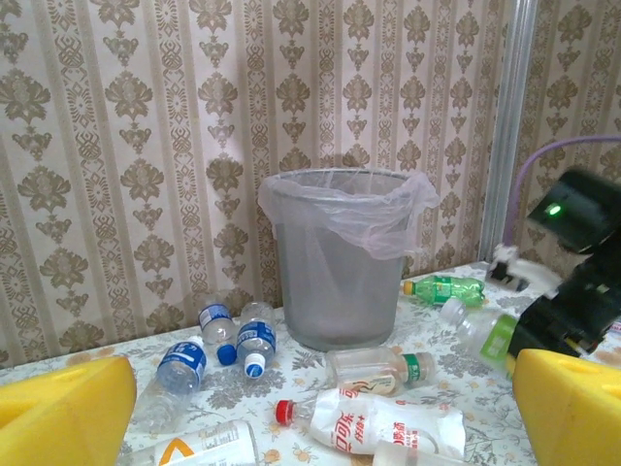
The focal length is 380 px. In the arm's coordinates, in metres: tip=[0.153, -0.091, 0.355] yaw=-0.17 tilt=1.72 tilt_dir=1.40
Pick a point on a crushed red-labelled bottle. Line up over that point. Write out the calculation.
Crushed red-labelled bottle: at (350, 421)
Spot straight below the gripper: below the picture
Offset right in the picture ≈ 0.034 m
Offset up in the picture ≈ 0.293 m
Picture right, in the arm's axes = (cos(yaw), sin(yaw)) = (cos(-0.17), sin(-0.17)) = (0.986, -0.169)
Picture up, in the arm's axes = (-sin(yaw), cos(yaw)) = (0.169, 0.986)
Move = offset right × picture right + offset up × picture up = 0.034 × (0.986, -0.169) + 0.293 × (0.169, 0.986) = (0.083, 0.283) m
New position = tip + move = (0.153, -0.091) + (0.083, 0.283) = (0.236, 0.192) m
Length of the move = √(0.083² + 0.283²) = 0.295 m
Lined up to begin with (within 0.02 m)? 0.295 ≥ 0.02, so no
